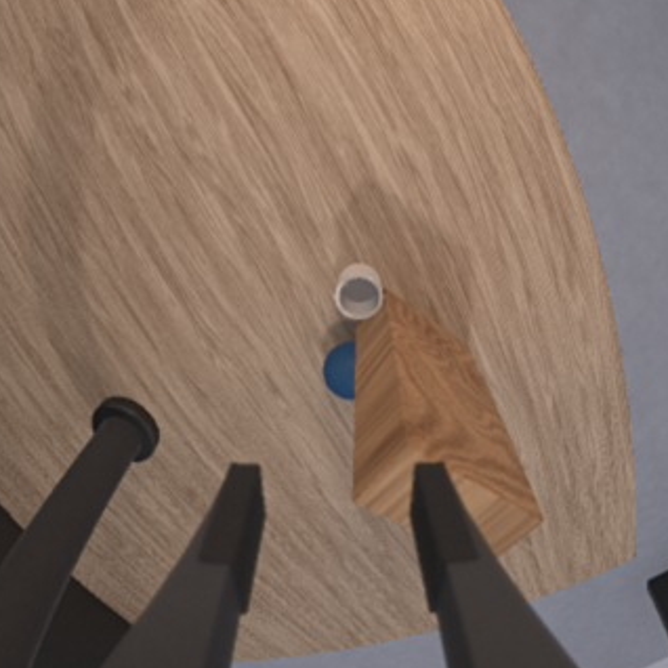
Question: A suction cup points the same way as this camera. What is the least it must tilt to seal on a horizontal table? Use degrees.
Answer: 25

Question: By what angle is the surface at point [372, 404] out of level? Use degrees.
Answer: 90

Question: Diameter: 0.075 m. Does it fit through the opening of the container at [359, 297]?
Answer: No.

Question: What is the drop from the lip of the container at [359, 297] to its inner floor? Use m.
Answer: 0.034

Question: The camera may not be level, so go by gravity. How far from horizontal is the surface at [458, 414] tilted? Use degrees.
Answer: 90

